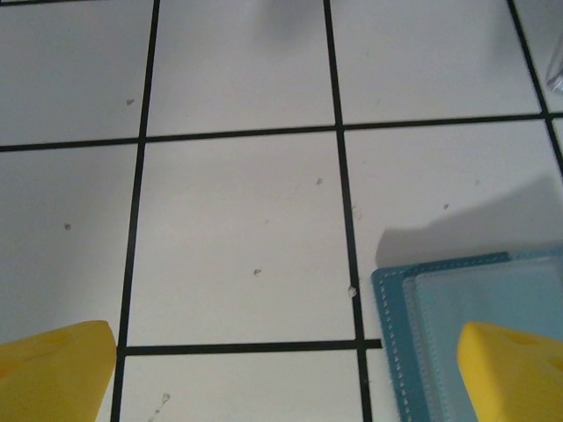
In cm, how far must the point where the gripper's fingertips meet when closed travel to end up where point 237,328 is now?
5.7

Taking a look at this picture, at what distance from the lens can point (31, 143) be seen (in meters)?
0.18

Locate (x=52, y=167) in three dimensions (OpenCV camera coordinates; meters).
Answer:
(-0.115, -0.023, 0.175)

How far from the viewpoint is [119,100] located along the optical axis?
184 mm

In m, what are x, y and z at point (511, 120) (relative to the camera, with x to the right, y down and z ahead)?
(0.113, -0.045, 0.167)

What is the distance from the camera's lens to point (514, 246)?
0.15m

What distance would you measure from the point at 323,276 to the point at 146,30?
0.17m

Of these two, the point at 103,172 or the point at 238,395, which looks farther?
the point at 103,172

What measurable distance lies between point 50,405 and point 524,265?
169 mm

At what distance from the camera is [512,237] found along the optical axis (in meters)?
0.15

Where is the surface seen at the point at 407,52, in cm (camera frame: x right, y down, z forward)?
(6.8, -8.5, 18.3)

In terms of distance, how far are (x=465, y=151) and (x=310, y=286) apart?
0.319ft

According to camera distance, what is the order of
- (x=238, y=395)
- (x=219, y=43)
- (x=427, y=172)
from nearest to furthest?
(x=238, y=395) → (x=427, y=172) → (x=219, y=43)

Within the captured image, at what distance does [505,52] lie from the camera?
17.9 centimetres

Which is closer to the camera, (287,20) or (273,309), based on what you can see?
(273,309)

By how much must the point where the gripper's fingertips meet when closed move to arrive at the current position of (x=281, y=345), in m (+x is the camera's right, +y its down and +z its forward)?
(-0.001, 0.020, 0.049)

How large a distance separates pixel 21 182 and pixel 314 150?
0.15 metres

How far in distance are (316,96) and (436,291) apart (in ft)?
0.36

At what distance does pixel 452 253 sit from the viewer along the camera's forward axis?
0.490 feet

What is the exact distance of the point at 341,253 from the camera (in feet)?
0.50

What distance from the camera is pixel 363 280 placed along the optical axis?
0.15 meters

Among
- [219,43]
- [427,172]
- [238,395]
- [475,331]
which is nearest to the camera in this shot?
[475,331]

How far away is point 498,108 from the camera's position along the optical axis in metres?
0.17

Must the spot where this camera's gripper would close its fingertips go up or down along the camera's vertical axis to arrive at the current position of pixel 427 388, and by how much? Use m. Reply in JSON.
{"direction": "down", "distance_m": 0.034}

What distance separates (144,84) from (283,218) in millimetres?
107

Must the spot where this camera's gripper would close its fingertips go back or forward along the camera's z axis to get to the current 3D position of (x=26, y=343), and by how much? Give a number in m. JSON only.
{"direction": "back", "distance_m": 0.017}
